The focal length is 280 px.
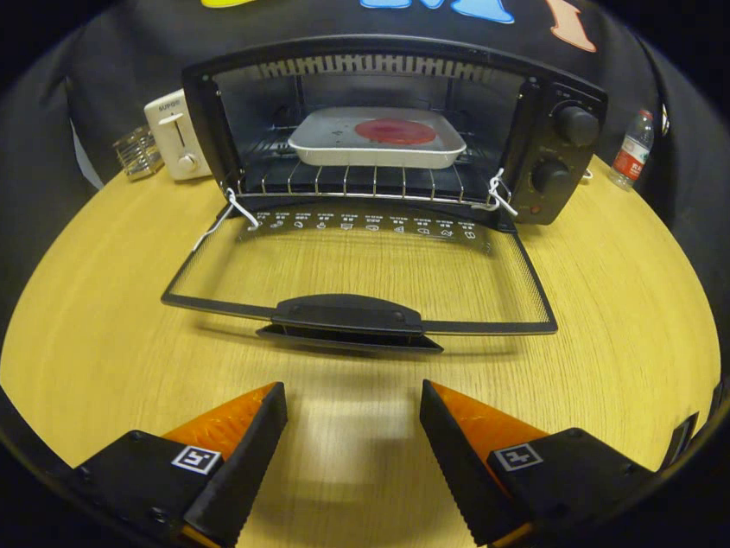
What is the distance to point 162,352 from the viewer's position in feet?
0.538

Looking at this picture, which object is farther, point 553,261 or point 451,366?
point 553,261

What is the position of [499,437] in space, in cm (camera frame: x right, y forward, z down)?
(5.3, 8.0, 7.3)

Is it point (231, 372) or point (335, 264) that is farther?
point (335, 264)

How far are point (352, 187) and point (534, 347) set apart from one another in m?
0.210

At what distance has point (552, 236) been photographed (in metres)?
0.240

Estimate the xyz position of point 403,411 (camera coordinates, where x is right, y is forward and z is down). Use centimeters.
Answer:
(2.3, 14.6, 9.4)

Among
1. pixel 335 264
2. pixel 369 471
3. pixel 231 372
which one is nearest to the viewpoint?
pixel 369 471

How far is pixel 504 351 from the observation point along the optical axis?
0.549ft

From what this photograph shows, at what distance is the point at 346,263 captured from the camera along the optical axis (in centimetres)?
21.9

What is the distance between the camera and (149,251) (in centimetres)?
23.8

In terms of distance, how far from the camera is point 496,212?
0.738 feet

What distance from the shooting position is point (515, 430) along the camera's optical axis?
0.273 ft

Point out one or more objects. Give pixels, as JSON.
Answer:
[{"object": "wooden table", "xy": [83, 321]}, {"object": "white toaster", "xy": [177, 136]}, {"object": "red label", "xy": [633, 153]}, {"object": "small clear glass holder", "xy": [136, 153]}, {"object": "white tray", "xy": [324, 153]}, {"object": "black toaster oven", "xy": [394, 131]}]

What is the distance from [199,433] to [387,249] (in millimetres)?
197

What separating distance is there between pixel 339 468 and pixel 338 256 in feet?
0.585

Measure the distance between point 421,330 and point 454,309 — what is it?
0.057m

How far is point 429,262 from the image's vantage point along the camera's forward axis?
21.7 centimetres
